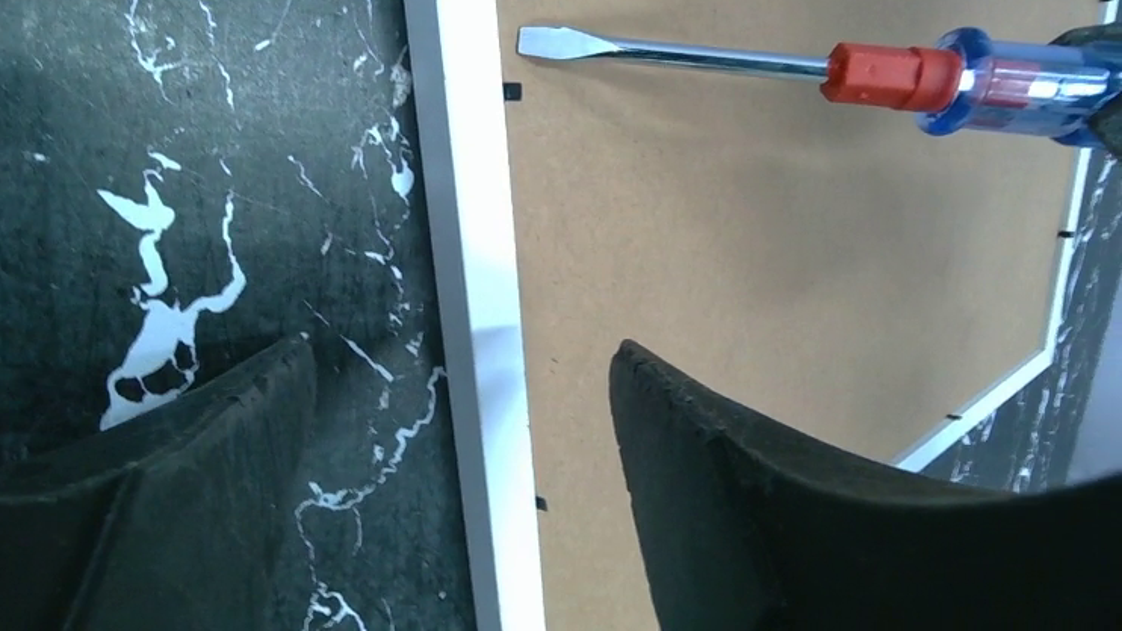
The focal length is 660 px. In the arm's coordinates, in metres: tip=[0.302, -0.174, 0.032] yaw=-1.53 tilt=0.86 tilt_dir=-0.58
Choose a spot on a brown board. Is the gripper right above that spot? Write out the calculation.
Brown board: pixel (812, 245)
Going straight down, the gripper lands at: (413, 329)
Error right in the picture ≈ 0.163 m
Error up in the picture ≈ 0.007 m
Picture right, in the arm's axes = (cos(yaw), sin(yaw)) = (cos(-1.53), sin(-1.53)) = (0.041, -0.999)
Picture up, in the arm's axes = (-sin(yaw), cos(yaw)) = (0.999, 0.041)
Move = error right × picture right + error up × picture up = 0.163 × (0.041, -0.999) + 0.007 × (0.999, 0.041) = (0.014, -0.163) m
Target = tip + move = (0.302, -0.174) + (0.014, -0.163) = (0.316, -0.337) m
Distance to move = √(0.014² + (-0.163)²) = 0.164 m
Lined up (within 0.02 m)? 0.164 ≥ 0.02, so no
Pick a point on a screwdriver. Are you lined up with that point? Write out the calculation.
Screwdriver: pixel (1012, 87)
Going straight down, the gripper lands at: (413, 329)
Error right in the picture ≈ 0.100 m
Error up in the picture ≈ 0.059 m
Picture right, in the arm's axes = (cos(yaw), sin(yaw)) = (cos(-1.53), sin(-1.53)) = (0.041, -0.999)
Picture up, in the arm's axes = (-sin(yaw), cos(yaw)) = (0.999, 0.041)
Move = error right × picture right + error up × picture up = 0.100 × (0.041, -0.999) + 0.059 × (0.999, 0.041) = (0.063, -0.097) m
Target = tip + move = (0.302, -0.174) + (0.063, -0.097) = (0.365, -0.271) m
Distance to move = √(0.063² + (-0.097)²) = 0.116 m
Lined up (within 0.02 m)? 0.116 ≥ 0.02, so no
